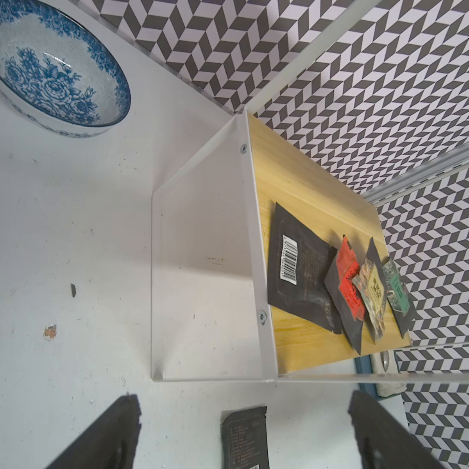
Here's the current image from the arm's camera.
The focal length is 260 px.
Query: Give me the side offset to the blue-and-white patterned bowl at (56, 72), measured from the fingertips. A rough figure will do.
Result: left: 7 in
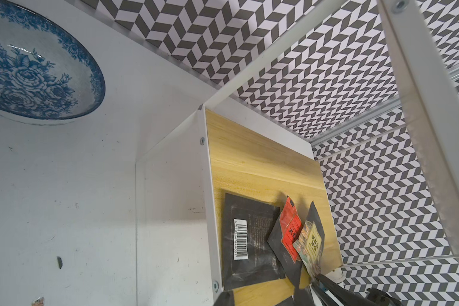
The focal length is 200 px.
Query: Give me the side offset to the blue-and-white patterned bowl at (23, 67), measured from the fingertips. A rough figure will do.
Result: left: 10 in
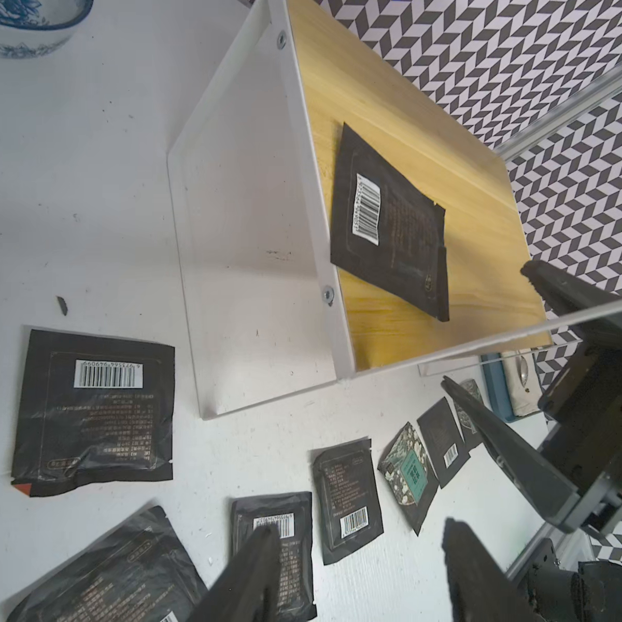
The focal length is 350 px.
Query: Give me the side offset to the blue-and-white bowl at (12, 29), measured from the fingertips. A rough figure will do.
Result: left: 7 in
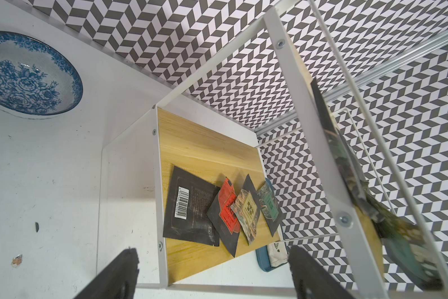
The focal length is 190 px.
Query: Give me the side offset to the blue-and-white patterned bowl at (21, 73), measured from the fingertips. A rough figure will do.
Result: left: 11 in
